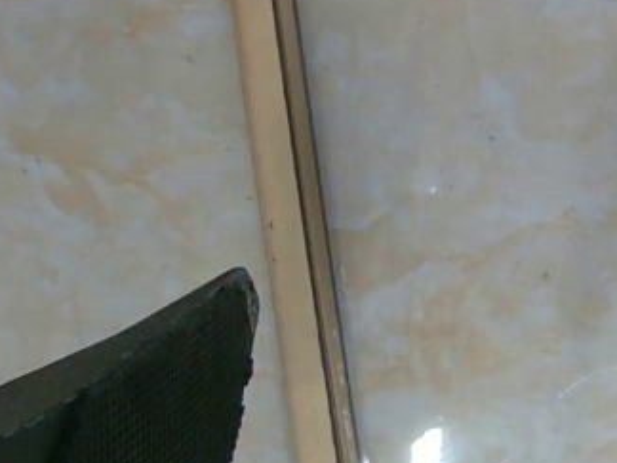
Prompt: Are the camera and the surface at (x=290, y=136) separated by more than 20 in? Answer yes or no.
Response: No

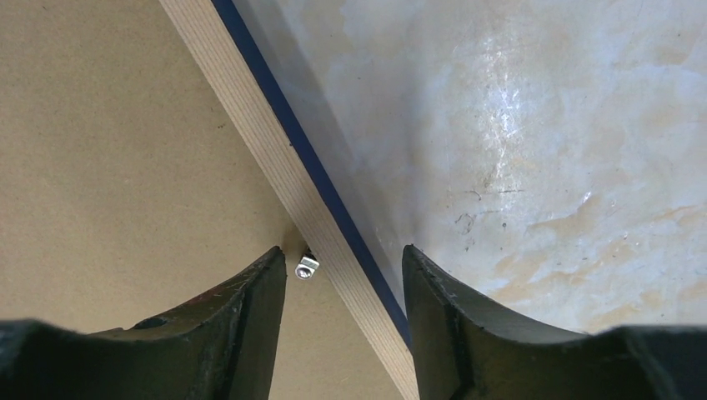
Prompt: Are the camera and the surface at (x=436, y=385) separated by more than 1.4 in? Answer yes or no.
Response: Yes

